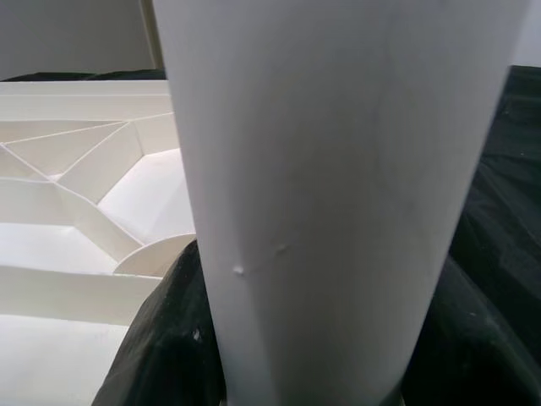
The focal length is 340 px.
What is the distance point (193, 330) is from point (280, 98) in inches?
1.53

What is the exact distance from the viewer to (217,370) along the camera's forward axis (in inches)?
2.38

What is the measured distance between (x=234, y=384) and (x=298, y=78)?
5.4cm

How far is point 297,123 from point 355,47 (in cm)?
1.2

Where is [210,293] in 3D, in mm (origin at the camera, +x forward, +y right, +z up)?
(58, -10, -16)

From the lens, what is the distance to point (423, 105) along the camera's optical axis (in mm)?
48

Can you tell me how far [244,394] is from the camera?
6.2 cm

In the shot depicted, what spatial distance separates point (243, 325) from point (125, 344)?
0.021 m

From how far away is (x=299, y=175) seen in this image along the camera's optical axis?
5.2 centimetres

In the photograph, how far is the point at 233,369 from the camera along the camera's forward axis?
6.1 cm

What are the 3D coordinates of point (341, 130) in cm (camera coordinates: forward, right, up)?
(4.8, 1.0, 1.0)

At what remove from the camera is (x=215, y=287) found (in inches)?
2.23

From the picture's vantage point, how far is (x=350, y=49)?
44 millimetres

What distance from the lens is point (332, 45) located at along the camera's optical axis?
4.3 centimetres

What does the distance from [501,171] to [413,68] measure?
0.209 m

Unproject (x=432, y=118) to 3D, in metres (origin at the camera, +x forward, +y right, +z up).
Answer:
(0.049, 0.023, 0.011)

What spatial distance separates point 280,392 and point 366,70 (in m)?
0.054

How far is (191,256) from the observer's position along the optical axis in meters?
0.070
